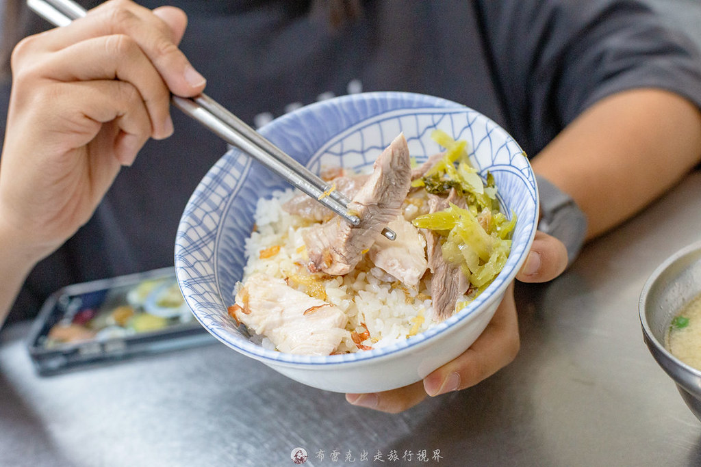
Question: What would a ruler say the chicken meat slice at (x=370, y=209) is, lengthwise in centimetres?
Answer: 5.4 cm

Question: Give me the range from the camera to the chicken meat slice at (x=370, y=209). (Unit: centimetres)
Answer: 24.4 cm

